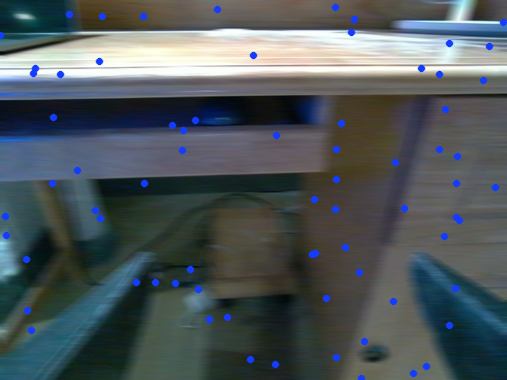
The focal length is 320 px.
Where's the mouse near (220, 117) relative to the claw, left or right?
left

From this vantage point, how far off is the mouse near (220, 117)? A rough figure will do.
32cm

